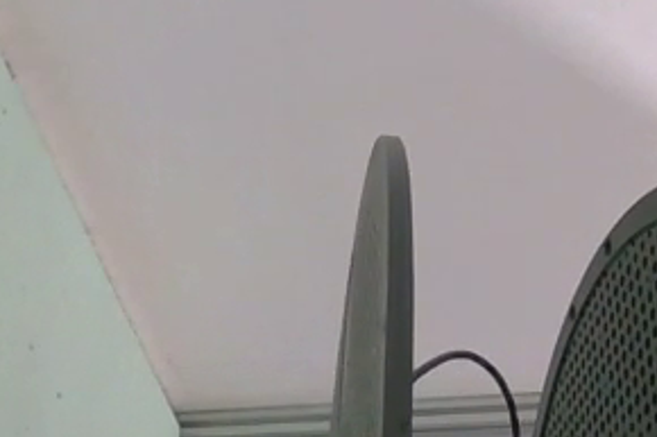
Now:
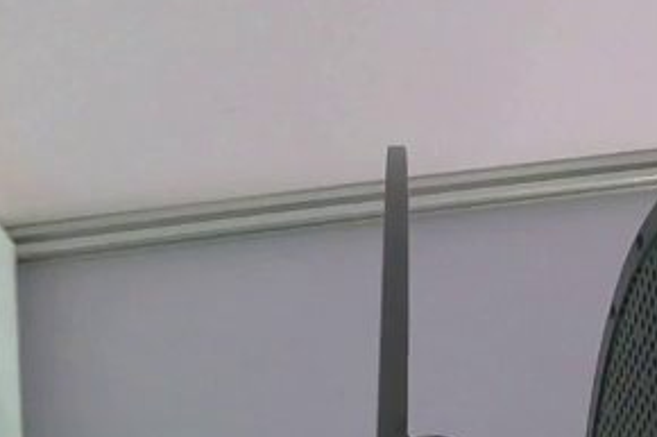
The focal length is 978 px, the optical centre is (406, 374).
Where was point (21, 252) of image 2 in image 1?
[185, 434]
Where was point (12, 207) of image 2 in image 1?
[182, 393]
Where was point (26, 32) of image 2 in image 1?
[215, 248]
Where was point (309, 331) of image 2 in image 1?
out of view
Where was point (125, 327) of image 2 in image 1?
out of view
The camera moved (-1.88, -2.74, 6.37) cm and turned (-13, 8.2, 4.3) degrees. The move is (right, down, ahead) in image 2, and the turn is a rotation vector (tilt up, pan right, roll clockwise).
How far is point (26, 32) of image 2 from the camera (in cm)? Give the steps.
Match in image 1: (215, 248)
Lens distortion: small
Without the rotation = (215, 248) rotated by (13, -8.2, -4.3) degrees = (29, 23)
Disparity in y = 23 - 32 = -9 px, too small to triangulate
Depth ≈ 67.5 cm
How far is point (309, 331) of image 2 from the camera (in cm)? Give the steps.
Match in image 1: out of view, so can't triangulate
Depth ≈ 93.0 cm
